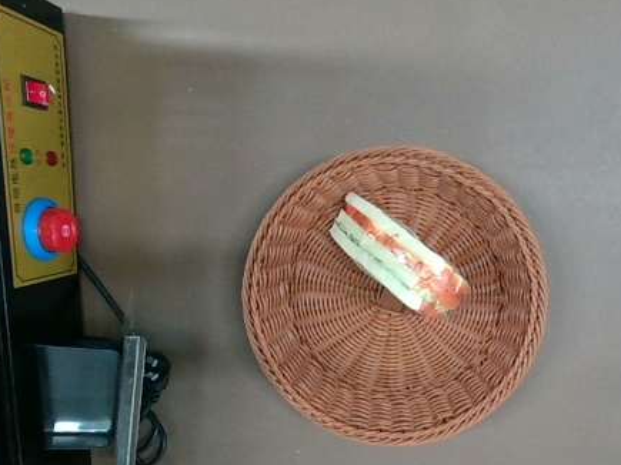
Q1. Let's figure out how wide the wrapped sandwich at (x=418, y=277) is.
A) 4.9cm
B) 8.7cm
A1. A

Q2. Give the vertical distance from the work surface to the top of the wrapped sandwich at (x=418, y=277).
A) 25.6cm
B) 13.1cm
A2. B

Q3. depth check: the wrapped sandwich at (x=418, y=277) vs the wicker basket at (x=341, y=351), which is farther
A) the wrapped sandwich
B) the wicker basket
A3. B

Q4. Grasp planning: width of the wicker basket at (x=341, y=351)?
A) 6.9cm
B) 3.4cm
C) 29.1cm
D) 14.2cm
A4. C

